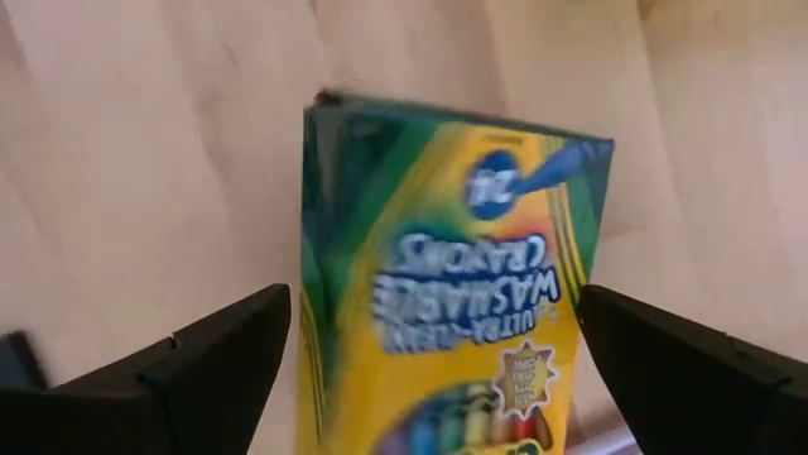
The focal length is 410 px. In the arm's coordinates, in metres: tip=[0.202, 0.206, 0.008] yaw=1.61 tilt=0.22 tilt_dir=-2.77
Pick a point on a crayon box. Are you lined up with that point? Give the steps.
Crayon box: pixel (452, 196)
Going straight down, the gripper lands at: (439, 299)
Offset right in the image ≈ 0.002 m
Offset up in the image ≈ 0.029 m
Image right, in the arm's axes = (cos(yaw), sin(yaw)) = (cos(1.61), sin(1.61)) = (-0.039, 0.999)
Image up, in the arm's axes = (-sin(yaw), cos(yaw)) = (-0.999, -0.039)
Move = offset right * image right + offset up * image up = 0.002 * (-0.039, 0.999) + 0.029 * (-0.999, -0.039) = (-0.029, 0.001) m
New position = tip + move = (0.202, 0.206) + (-0.029, 0.001) = (0.173, 0.207) m
Length of the move = sqrt((-0.029)^2 + 0.001^2) = 0.029 m
Lined up (within 0.02 m)? 0.029 >= 0.02, so no
